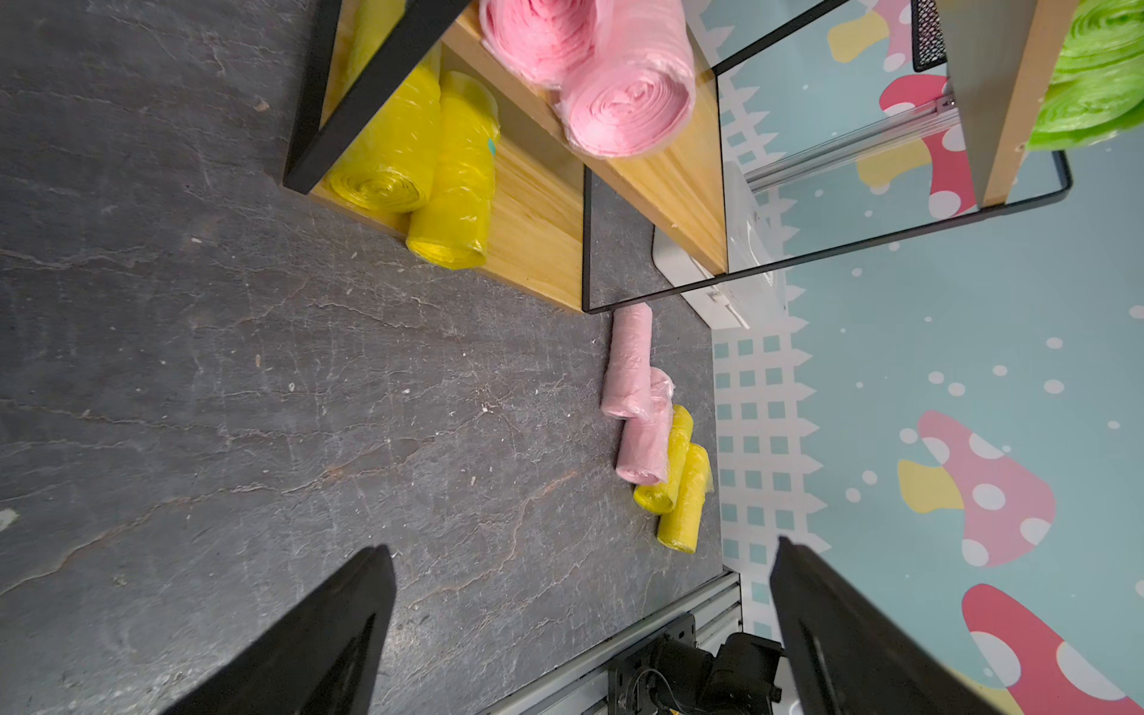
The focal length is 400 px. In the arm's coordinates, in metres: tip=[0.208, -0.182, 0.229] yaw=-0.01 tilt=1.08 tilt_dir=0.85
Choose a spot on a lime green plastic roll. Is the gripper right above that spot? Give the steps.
Lime green plastic roll: pixel (447, 239)
Where the gripper would land: (285, 510)
Error right in the image ≈ 0.053 m
Error up in the image ≈ 0.164 m
Image right, in the arm's axes = (cos(yaw), sin(yaw)) = (cos(-0.01), sin(-0.01)) = (1.000, -0.010)
Image up, in the arm's axes = (-sin(yaw), cos(yaw)) = (0.010, 1.000)
Move = error right × image right + error up × image up = 0.053 × (1.000, -0.010) + 0.164 × (0.010, 1.000) = (0.055, 0.163) m
Goal = tip + move = (0.208, -0.182) + (0.055, 0.163) = (0.263, -0.019) m
Length of the move = √(0.055² + 0.163²) = 0.172 m
Lined up (within 0.02 m)? 0.172 ≥ 0.02, so no
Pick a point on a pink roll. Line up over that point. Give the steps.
Pink roll: pixel (625, 105)
Where the gripper would land: (285, 510)
Error right in the image ≈ 0.047 m
Error up in the image ≈ 0.169 m
Image right, in the arm's axes = (cos(yaw), sin(yaw)) = (cos(-0.01), sin(-0.01)) = (1.000, -0.010)
Image up, in the arm's axes = (-sin(yaw), cos(yaw)) = (0.010, 1.000)
Move = error right × image right + error up × image up = 0.047 × (1.000, -0.010) + 0.169 × (0.010, 1.000) = (0.049, 0.169) m
Goal = tip + move = (0.208, -0.182) + (0.049, 0.169) = (0.257, -0.013) m
Length of the move = √(0.049² + 0.169²) = 0.176 m
Lined up before the move (within 0.02 m)? 0.176 ≥ 0.02, so no
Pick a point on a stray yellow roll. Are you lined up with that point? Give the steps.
Stray yellow roll: pixel (383, 172)
Where the gripper would land: (285, 510)
Error right in the image ≈ 0.004 m
Error up in the image ≈ 0.182 m
Image right, in the arm's axes = (cos(yaw), sin(yaw)) = (cos(-0.01), sin(-0.01)) = (1.000, -0.010)
Image up, in the arm's axes = (-sin(yaw), cos(yaw)) = (0.010, 1.000)
Move = error right × image right + error up × image up = 0.004 × (1.000, -0.010) + 0.182 × (0.010, 1.000) = (0.006, 0.182) m
Goal = tip + move = (0.208, -0.182) + (0.006, 0.182) = (0.214, 0.000) m
Length of the move = √(0.006² + 0.182²) = 0.182 m
Lined up (within 0.02 m)? 0.182 ≥ 0.02, so no
